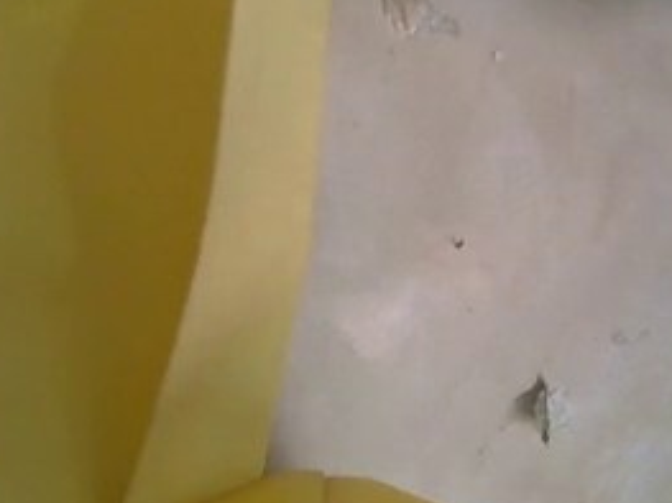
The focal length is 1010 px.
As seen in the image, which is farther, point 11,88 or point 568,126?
point 568,126

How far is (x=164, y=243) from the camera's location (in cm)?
8.1

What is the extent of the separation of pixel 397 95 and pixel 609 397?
0.058 metres

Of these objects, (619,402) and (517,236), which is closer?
(517,236)

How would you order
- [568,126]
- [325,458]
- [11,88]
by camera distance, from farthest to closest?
1. [568,126]
2. [325,458]
3. [11,88]

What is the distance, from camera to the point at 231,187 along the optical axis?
0.085 metres

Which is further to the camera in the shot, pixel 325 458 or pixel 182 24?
pixel 325 458

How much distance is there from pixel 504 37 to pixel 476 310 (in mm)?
31

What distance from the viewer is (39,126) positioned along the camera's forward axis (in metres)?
0.073

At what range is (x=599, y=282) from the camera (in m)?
0.133

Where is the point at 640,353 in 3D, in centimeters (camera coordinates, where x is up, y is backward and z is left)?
(-1.4, -14.2, -4.2)

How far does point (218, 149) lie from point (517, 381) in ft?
0.184

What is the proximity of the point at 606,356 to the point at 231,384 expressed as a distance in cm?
6.5

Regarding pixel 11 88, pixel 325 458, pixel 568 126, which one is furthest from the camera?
pixel 568 126

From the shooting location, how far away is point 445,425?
0.115m

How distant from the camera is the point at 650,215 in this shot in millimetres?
140

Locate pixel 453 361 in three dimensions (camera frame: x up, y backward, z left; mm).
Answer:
(-12, -114, -13)

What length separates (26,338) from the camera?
7.6cm

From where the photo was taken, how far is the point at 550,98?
0.121 metres

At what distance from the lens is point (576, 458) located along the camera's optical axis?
134 mm

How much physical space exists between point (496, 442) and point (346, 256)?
0.035 m

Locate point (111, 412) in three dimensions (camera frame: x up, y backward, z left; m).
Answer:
(-0.013, -0.081, 0.018)
